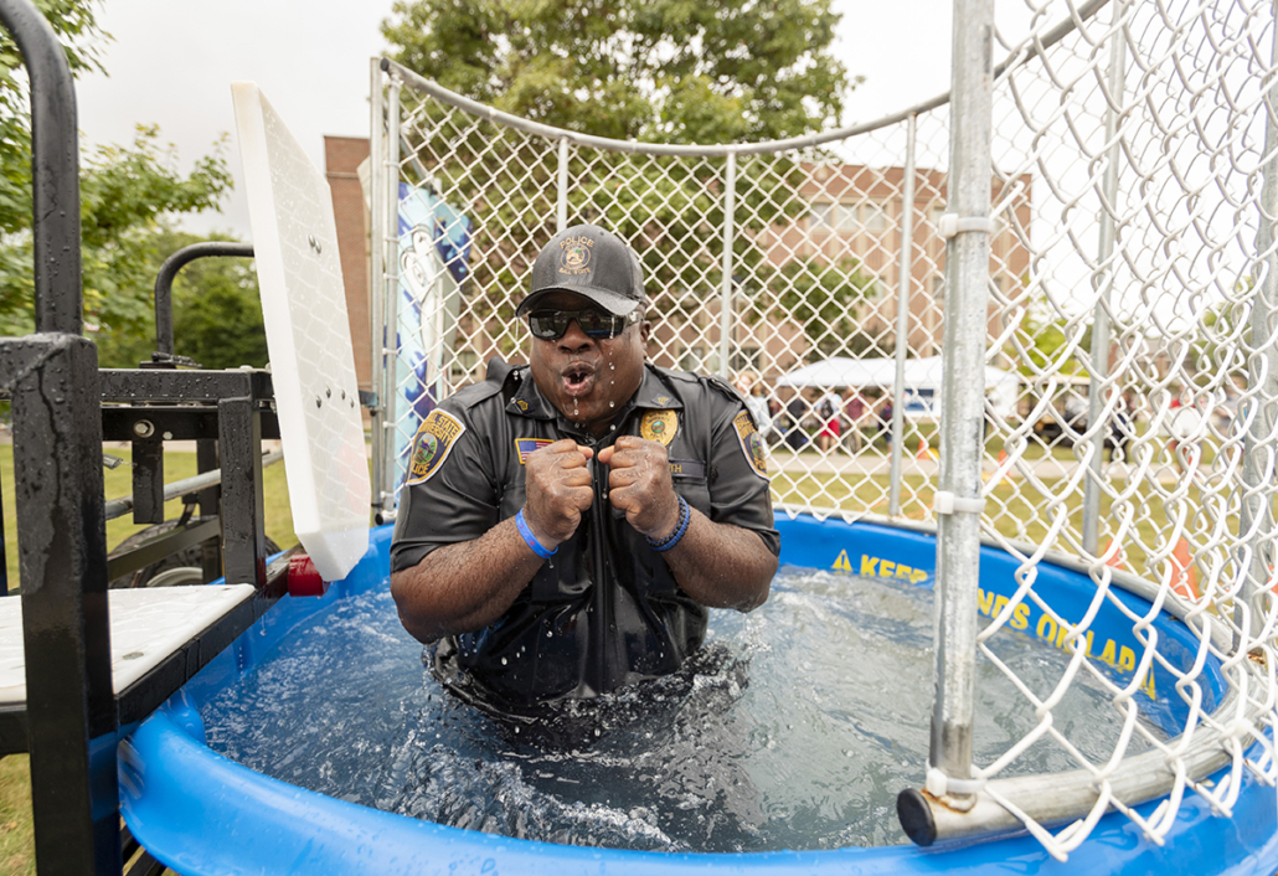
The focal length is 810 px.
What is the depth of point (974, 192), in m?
0.601
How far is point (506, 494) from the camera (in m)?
1.073
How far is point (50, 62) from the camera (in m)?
0.619
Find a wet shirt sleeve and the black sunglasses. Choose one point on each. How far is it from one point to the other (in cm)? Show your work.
Wet shirt sleeve: at (444, 489), depth ~ 101.9 cm
Black sunglasses: at (583, 319), depth ~ 102.9 cm
Offset across the image ~ 27.5 cm
Depth offset = 102.9 - 101.9 = 1.0 cm
Distance = sqrt(offset across the image**2 + depth offset**2) = sqrt(27.5**2 + 1.0**2) = 27.5 cm
